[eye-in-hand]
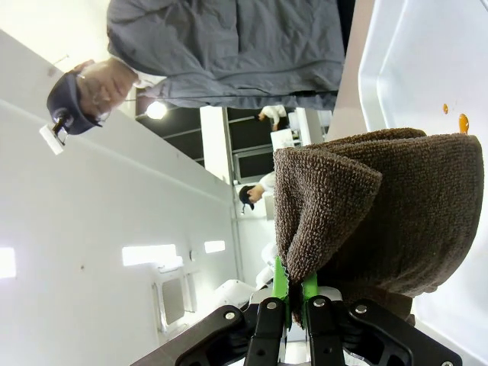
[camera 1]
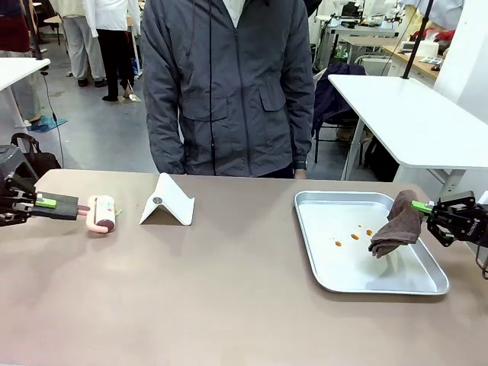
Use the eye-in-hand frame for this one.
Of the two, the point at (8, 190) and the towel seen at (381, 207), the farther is the point at (8, 190).
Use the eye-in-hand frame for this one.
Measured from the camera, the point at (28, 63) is 1.5 m away.
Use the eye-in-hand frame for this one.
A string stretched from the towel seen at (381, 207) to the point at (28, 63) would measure 2.4 m.
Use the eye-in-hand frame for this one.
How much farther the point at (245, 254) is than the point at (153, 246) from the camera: 2.8 m.
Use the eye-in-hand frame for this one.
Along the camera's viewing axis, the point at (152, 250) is 2.8 m out.
